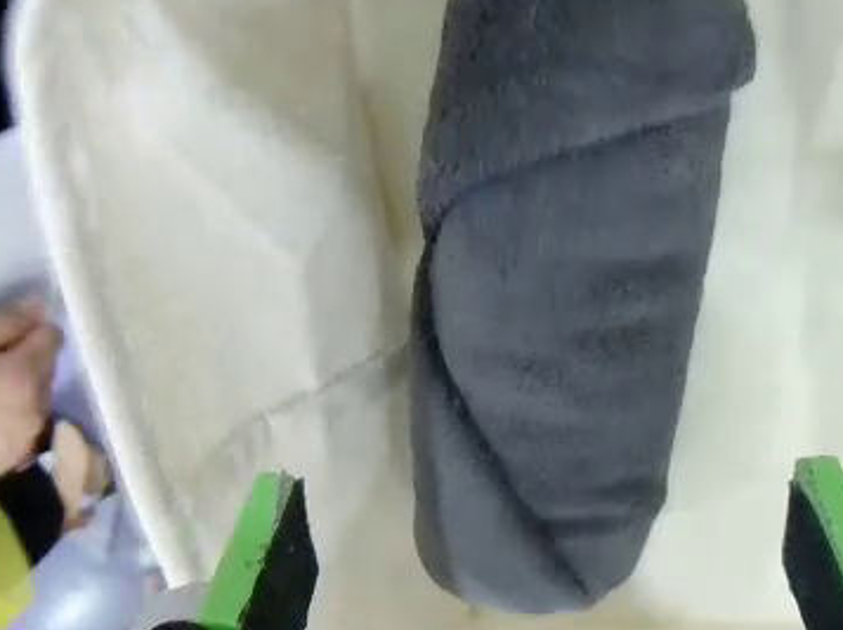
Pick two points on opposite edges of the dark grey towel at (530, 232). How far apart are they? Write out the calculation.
Real size ~ 7.2 cm
Opposite edges: (422, 214), (706, 262)
Apparent size = sqrt((706 - 422)**2 + (262 - 214)**2) = 288 px
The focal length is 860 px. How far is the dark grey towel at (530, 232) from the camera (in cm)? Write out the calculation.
Depth = focal length * real size / apparent size = 860 * 7.2 / 288 = 21.5 cm
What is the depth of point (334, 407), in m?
0.252
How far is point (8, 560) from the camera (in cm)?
133.6
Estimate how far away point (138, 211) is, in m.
0.181
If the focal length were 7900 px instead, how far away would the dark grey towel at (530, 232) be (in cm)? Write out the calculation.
Depth = focal length * real size / apparent size = 7900 * 7.2 / 288 = 197.5 cm
